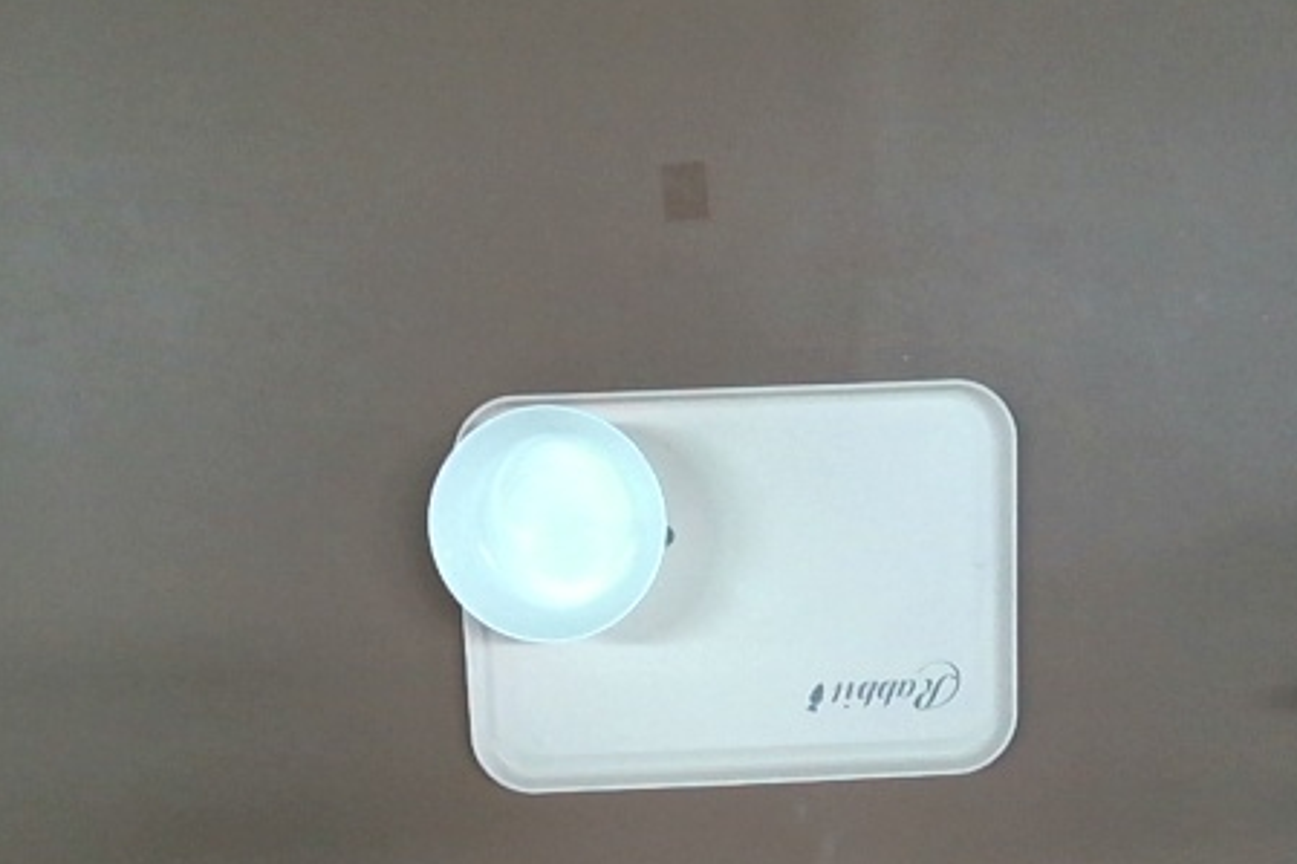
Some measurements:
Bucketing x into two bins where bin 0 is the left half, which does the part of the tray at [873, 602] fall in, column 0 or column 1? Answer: column 1
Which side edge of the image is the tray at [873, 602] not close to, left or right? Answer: left
